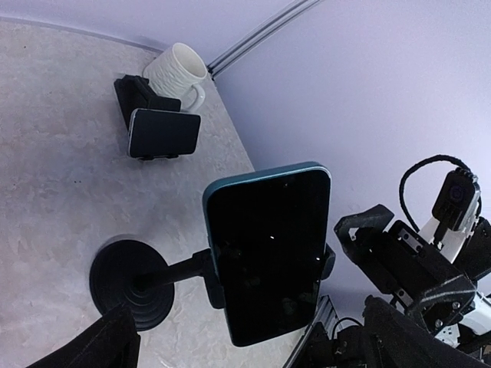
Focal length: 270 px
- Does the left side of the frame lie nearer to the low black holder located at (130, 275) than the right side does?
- yes
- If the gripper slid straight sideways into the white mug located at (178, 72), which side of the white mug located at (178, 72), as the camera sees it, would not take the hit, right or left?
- left
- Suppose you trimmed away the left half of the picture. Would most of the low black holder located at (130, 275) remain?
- no
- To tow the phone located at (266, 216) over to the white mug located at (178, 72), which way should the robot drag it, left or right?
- left
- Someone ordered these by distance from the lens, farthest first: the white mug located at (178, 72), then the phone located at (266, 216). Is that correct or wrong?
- correct
